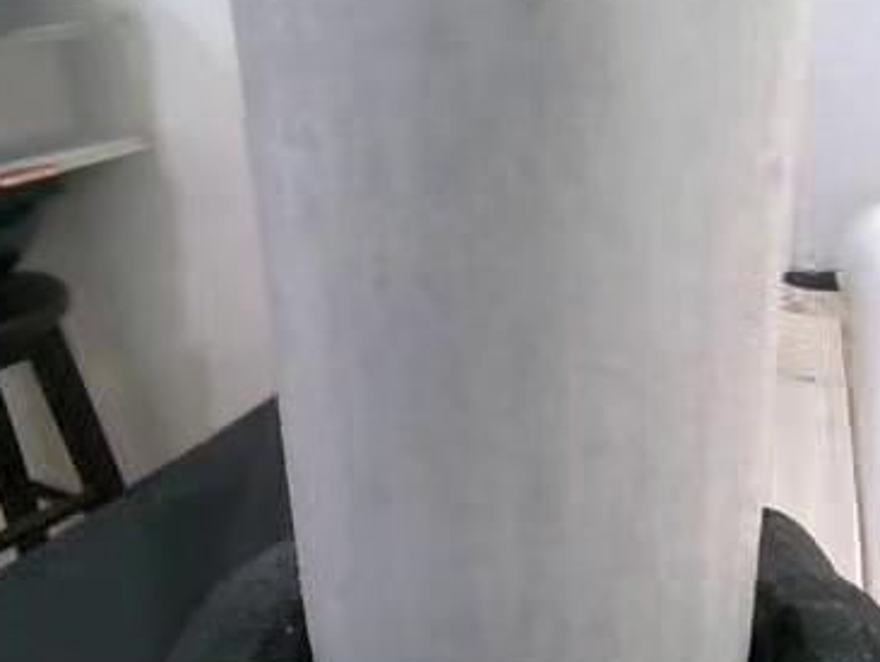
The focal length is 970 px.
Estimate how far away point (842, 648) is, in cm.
6.7
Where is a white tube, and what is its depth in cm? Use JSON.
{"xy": [522, 92], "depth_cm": 5.2}
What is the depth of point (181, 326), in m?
1.00
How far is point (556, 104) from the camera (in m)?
0.05
